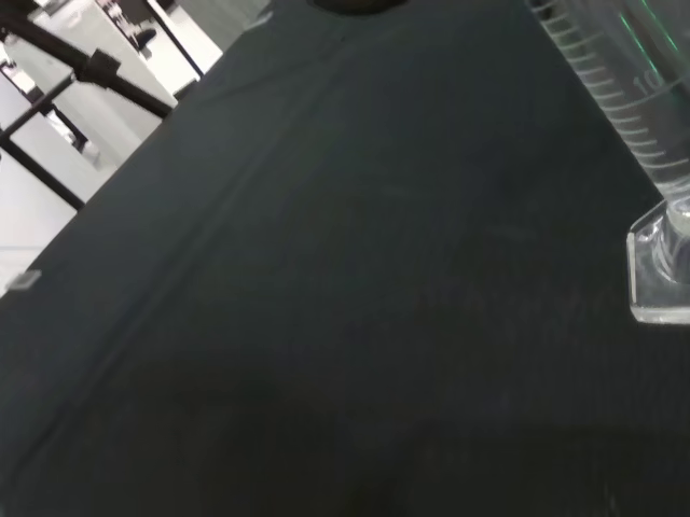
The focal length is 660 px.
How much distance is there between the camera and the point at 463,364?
0.799 ft

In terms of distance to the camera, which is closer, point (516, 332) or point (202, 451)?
point (516, 332)

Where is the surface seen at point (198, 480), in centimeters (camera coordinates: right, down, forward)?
(-6.2, 9.2, 27.5)

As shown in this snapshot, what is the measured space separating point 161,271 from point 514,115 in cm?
24.6

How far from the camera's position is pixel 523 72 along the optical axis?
1.216 feet

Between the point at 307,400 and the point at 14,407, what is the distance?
23.6 centimetres

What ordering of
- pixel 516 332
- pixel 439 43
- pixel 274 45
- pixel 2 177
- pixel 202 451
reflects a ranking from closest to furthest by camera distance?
pixel 516 332 < pixel 202 451 < pixel 439 43 < pixel 274 45 < pixel 2 177

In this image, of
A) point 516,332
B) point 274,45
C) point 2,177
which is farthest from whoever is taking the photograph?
point 2,177

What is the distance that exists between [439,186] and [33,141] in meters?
2.527

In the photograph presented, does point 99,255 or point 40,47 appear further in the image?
point 40,47

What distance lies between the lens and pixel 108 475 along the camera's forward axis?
311 mm

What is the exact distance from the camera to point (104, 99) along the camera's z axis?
287.3 cm

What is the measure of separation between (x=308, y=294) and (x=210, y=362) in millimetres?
61

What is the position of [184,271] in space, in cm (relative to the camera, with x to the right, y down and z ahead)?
(-10.4, 0.8, 42.1)

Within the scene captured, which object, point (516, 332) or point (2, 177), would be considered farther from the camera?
point (2, 177)

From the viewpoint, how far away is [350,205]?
36.9 cm

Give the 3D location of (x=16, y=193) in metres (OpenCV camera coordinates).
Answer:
(-1.073, -0.216, 2.157)

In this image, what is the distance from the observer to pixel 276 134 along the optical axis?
508 millimetres

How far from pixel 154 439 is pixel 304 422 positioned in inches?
3.47

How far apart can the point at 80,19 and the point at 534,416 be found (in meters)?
2.737

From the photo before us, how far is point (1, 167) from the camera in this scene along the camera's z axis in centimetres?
220.1

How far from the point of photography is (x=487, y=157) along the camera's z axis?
12.97 inches

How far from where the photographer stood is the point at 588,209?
266mm
